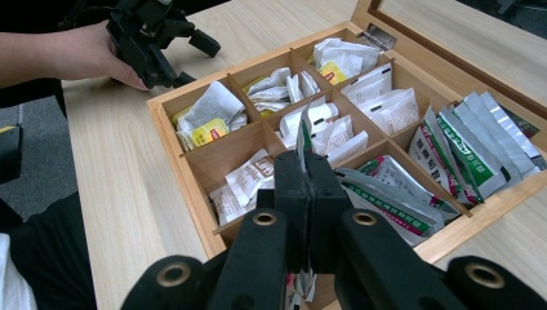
Measured from the camera, the spot at pixel 70,204 is 0.351 m away.
The spot at pixel 461,199 and the spot at pixel 327,119 differ in depth, and the closer of them is the spot at pixel 461,199.
The estimated depth of the spot at pixel 508,101 from the camera is 0.205 m.
Between the spot at pixel 414,153 and the spot at pixel 447,155, the one that lies farther from the camera is the spot at pixel 414,153.
From the viewpoint of this photo, the spot at pixel 259,185 is 0.209 m away.
